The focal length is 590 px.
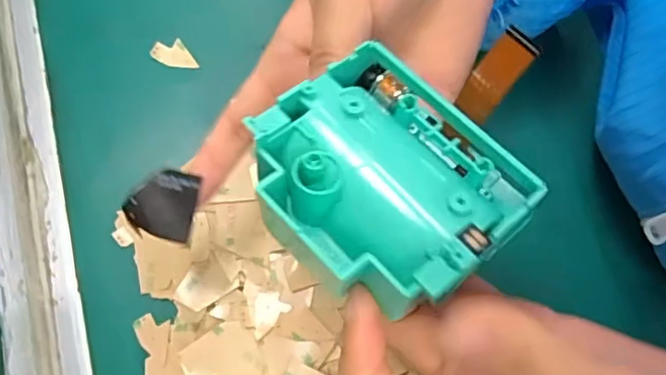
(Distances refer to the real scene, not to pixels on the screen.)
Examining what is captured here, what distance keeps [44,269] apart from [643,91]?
28.4 cm

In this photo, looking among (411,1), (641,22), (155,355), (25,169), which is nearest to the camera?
(411,1)

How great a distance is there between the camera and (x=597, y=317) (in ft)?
1.025

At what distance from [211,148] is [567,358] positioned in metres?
0.150

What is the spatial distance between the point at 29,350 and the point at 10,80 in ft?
0.466

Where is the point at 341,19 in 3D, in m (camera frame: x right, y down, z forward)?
(0.003, -0.059, 0.206)

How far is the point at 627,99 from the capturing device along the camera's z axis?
251 millimetres

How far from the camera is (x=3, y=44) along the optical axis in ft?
1.055

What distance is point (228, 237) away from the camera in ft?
0.936

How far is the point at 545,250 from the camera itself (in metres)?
0.327

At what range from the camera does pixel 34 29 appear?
32.8 centimetres

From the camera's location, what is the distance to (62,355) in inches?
10.89

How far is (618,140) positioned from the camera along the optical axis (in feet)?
0.842

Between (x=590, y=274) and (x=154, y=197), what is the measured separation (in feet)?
0.751

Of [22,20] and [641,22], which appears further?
[22,20]

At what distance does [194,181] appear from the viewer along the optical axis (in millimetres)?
241

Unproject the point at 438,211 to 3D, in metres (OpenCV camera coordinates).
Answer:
(0.030, 0.007, 0.167)

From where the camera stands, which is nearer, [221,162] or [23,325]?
[221,162]

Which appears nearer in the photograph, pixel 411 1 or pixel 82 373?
pixel 411 1

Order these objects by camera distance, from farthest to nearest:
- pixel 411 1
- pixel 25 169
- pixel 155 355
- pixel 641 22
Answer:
pixel 25 169 > pixel 155 355 > pixel 641 22 > pixel 411 1

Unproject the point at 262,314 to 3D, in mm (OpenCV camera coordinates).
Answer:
(-32, 58, 270)

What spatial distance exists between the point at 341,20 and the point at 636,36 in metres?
0.132

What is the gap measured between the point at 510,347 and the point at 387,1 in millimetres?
127
